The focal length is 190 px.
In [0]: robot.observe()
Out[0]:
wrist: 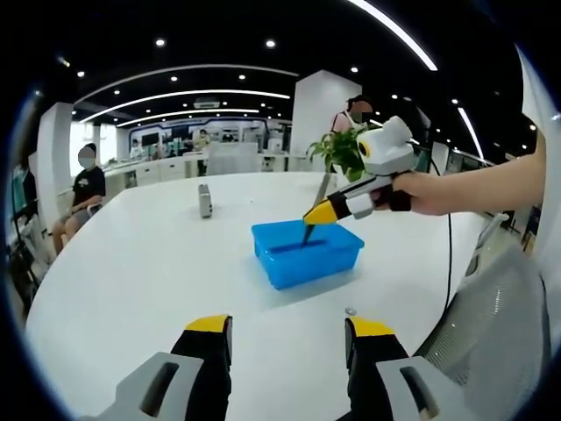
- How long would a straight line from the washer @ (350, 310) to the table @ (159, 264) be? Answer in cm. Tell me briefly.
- Somewhere around 33 cm.
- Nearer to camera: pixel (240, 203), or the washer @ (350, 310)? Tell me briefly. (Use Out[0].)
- The washer @ (350, 310), by the look of it.
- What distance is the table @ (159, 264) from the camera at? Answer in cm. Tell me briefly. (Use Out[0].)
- 27 cm, roughly.
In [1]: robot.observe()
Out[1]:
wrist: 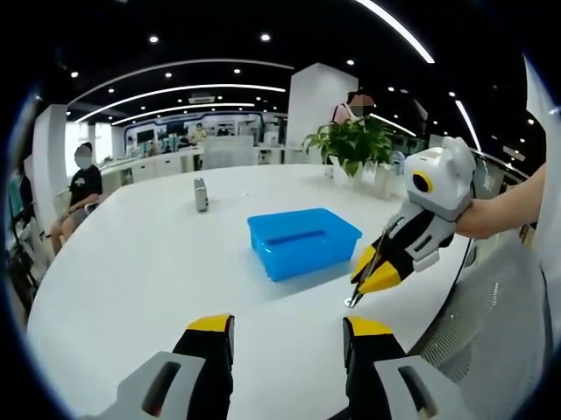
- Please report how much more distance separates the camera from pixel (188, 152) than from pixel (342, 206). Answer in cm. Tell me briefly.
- Depth difference is 167 cm.
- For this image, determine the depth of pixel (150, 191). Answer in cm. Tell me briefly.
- About 62 cm.
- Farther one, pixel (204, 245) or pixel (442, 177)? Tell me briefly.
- Pixel (204, 245) is the more distant one.
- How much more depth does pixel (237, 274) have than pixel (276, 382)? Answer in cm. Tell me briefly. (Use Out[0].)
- 15 cm more distance.
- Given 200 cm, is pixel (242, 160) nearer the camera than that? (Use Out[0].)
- yes
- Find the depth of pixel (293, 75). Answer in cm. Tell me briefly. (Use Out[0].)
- It's about 286 cm away.
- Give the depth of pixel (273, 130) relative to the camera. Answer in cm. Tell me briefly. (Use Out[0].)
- Around 455 cm.
